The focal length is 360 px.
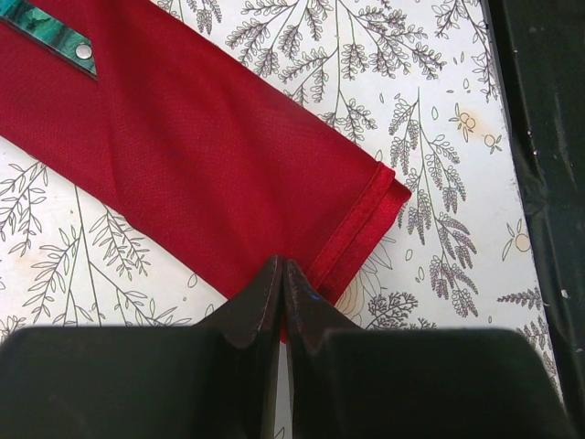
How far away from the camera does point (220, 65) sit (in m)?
0.15

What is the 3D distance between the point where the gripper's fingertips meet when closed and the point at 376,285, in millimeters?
46

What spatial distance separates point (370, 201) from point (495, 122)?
0.291 ft

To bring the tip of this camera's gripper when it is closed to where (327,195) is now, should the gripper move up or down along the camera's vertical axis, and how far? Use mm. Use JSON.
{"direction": "up", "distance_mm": 29}

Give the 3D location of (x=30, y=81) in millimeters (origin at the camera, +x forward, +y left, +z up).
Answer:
(148, 106, 59)

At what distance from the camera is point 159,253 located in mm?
155

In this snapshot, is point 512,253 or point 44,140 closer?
point 44,140

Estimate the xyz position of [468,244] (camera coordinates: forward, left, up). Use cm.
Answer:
(16.9, -8.7, -1.0)

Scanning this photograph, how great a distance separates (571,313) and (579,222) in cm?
4.5

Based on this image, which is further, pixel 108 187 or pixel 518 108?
pixel 518 108

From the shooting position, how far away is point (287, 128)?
0.490 ft

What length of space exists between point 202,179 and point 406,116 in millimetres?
101

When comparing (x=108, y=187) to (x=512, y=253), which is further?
(x=512, y=253)

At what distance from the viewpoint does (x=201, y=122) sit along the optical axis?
0.15 metres

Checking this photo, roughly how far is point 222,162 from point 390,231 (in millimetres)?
82

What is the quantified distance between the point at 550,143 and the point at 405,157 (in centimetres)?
7.8

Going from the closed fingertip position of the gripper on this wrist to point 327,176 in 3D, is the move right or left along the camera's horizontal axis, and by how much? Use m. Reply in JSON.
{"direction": "right", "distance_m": 0.019}

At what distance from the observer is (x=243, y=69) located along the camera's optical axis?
0.16 meters

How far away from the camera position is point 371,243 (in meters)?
0.14

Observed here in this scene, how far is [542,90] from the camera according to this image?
181mm

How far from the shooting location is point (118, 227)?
0.15m

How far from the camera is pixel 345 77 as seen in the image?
0.17 metres

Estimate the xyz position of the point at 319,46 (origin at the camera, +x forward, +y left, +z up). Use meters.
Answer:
(0.172, -0.016, 0.085)

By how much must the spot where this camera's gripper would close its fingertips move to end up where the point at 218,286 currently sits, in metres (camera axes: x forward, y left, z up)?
(0.001, 0.027, -0.009)

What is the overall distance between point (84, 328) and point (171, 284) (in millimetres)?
125
